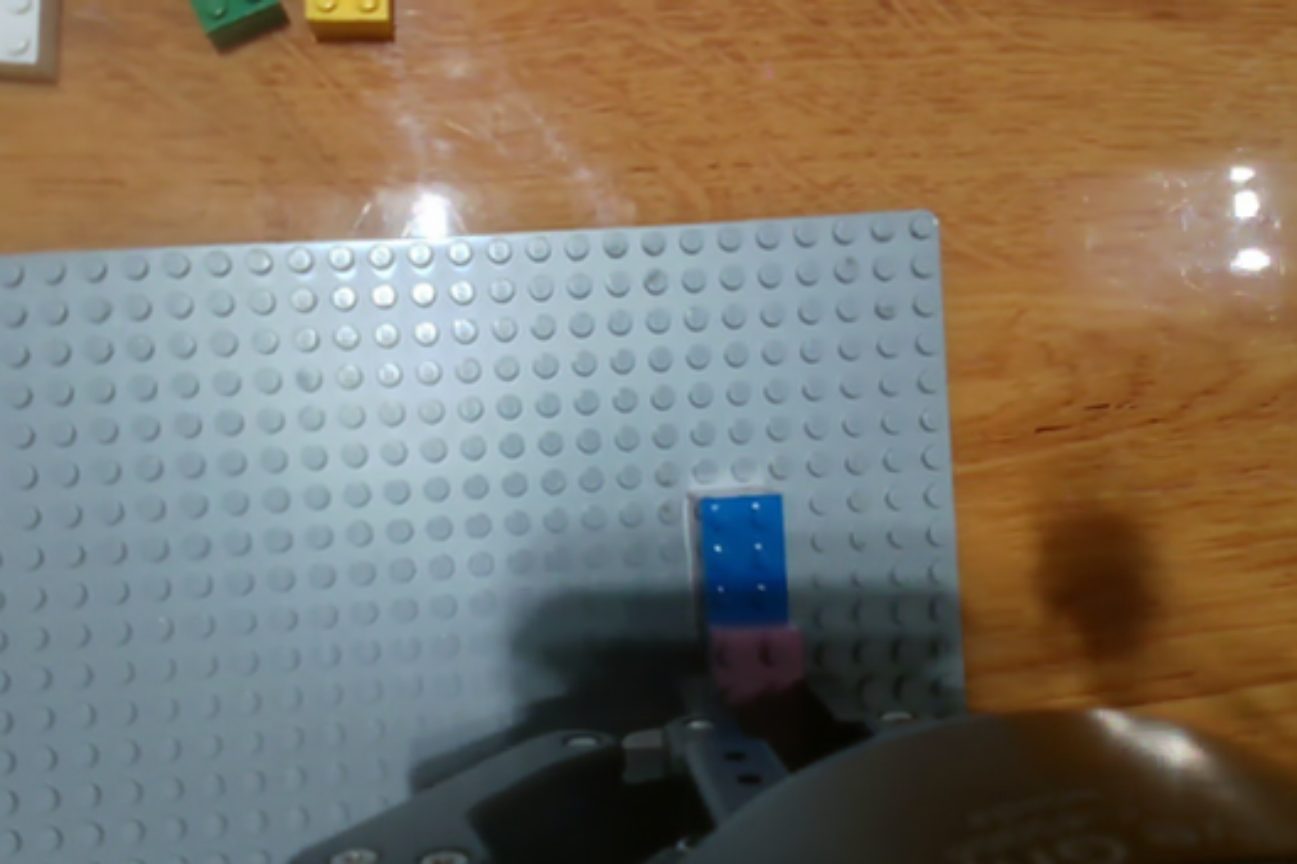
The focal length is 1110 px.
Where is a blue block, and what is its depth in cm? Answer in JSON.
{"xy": [739, 520], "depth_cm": 21.9}
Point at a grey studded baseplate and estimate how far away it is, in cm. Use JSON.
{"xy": [225, 515], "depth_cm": 22.4}
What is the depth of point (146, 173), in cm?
22.5
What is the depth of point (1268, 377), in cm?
24.3
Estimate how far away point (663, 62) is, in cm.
23.3
